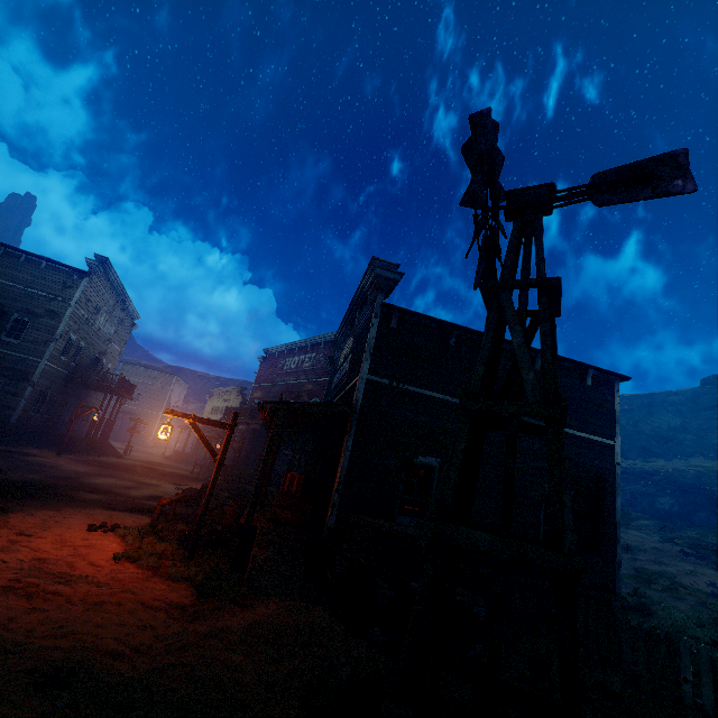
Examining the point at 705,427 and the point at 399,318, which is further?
the point at 705,427

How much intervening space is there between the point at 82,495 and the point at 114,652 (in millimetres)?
10136

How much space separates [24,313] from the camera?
21922mm

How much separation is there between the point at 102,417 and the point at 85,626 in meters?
27.6

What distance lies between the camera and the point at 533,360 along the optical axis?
10828 mm

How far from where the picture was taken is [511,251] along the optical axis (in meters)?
5.15

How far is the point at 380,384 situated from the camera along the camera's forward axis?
9578 mm

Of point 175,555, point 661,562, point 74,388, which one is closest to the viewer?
point 175,555

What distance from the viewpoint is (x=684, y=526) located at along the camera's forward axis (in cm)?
3297

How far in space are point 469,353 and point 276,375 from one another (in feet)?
85.9

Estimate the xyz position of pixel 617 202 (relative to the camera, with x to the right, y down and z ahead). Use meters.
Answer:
(3.57, -2.16, 4.95)

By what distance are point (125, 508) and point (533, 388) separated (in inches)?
507

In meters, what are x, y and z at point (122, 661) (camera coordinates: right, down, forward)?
(-2.71, 3.47, 4.12)

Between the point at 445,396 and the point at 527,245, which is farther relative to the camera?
the point at 445,396

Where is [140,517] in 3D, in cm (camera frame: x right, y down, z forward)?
(-656, 477, 1079)

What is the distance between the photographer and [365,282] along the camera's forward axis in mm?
11078

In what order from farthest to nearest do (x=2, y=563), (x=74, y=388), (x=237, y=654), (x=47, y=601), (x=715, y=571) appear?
(x=74, y=388) > (x=715, y=571) > (x=2, y=563) > (x=47, y=601) > (x=237, y=654)

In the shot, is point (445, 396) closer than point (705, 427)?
Yes

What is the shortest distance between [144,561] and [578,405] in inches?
461

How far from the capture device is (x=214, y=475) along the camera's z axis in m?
8.59

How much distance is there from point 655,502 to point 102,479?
49.1 meters

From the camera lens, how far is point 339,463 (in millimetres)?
8922

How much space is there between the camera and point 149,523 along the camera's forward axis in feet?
33.6
